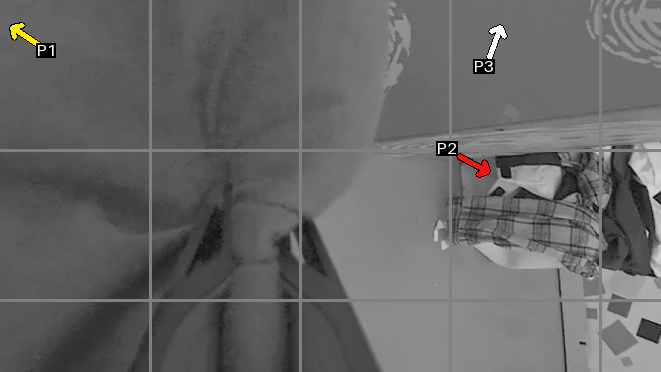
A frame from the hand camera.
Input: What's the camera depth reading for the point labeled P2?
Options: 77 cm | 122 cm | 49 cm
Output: 122 cm
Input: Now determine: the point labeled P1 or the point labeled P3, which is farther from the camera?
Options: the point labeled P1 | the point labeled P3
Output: the point labeled P3
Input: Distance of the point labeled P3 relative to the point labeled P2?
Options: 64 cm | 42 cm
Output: 64 cm
